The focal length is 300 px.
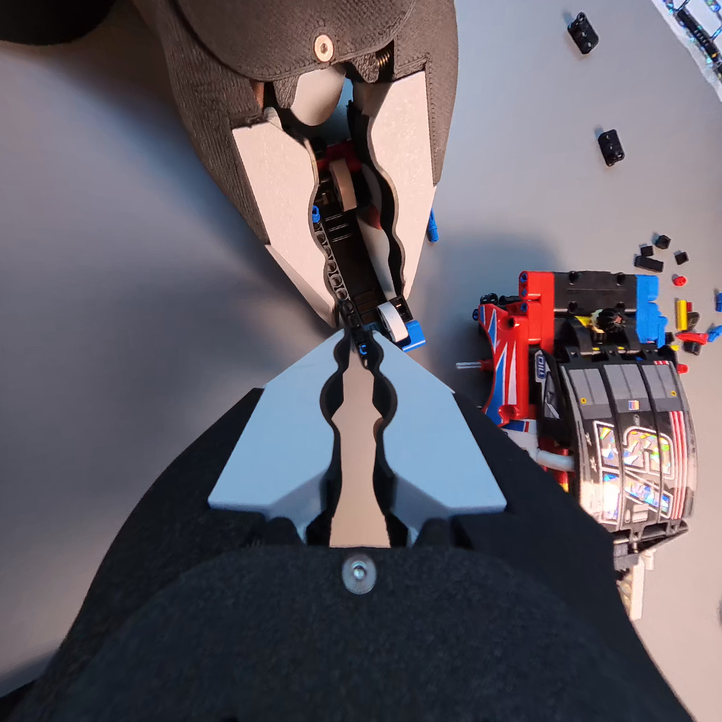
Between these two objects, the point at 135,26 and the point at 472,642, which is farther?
the point at 135,26

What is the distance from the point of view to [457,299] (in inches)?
8.01

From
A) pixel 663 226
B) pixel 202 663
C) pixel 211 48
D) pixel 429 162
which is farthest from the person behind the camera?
pixel 663 226

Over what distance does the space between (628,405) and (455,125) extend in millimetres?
197

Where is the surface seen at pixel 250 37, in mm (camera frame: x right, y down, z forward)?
(-32, -94, 88)

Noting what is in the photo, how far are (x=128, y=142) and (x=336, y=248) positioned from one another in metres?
0.121

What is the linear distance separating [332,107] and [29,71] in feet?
0.524

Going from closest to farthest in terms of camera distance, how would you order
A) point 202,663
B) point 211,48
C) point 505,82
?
point 202,663 → point 211,48 → point 505,82

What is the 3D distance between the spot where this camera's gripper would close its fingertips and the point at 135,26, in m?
0.202

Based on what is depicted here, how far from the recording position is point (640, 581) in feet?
0.591

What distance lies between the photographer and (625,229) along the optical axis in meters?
0.229

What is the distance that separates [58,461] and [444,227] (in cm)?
25.9

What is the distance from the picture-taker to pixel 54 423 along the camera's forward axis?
158 millimetres

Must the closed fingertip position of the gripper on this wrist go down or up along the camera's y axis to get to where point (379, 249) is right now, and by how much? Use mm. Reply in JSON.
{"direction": "up", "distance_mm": 56}

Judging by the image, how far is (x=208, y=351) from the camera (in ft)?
0.567

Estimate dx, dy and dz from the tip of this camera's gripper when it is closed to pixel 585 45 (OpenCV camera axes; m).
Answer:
(0.157, -0.206, 0.059)

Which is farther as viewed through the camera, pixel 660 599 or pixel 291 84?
pixel 660 599

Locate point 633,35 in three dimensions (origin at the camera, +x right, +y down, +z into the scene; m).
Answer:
(0.202, -0.241, 0.225)

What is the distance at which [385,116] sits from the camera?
113 mm

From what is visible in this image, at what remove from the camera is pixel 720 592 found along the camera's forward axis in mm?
259

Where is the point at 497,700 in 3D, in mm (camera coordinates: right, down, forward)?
(17, 42, 38)

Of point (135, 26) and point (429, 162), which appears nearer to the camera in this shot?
point (429, 162)

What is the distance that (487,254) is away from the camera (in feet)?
0.678

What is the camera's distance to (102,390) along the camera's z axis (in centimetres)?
16.3

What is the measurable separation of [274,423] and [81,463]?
15.2 centimetres

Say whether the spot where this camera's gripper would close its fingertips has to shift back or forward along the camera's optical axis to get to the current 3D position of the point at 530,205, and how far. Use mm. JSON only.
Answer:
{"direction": "forward", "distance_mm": 59}

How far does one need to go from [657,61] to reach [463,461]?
1.172 feet
